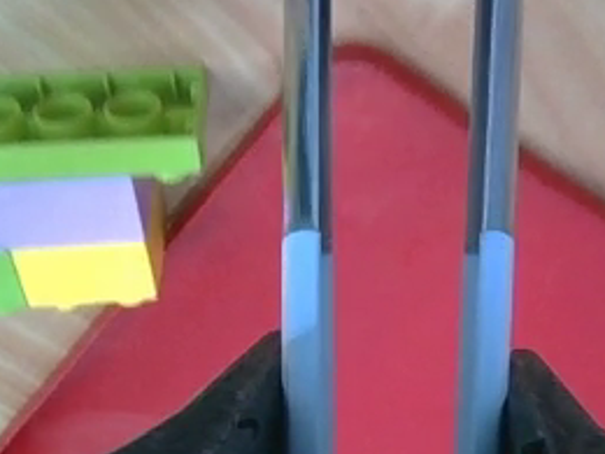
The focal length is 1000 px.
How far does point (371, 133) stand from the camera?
264mm

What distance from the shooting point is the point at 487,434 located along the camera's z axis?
0.392 ft

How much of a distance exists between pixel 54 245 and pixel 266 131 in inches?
2.35

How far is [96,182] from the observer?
0.236 meters

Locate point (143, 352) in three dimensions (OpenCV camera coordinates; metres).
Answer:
(-0.047, 0.038, 0.314)

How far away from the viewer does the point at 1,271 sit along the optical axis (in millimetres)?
252

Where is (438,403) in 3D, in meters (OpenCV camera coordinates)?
(0.047, 0.060, 0.333)

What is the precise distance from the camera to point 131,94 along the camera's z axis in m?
0.245

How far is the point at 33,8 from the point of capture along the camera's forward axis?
0.798ft

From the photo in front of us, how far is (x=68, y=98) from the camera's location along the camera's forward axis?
0.805 ft

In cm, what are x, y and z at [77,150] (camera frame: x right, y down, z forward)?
(-4.9, -1.7, 23.1)

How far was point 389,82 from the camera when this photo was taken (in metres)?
0.254

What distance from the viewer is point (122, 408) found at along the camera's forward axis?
0.329m

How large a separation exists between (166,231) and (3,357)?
7.4 centimetres
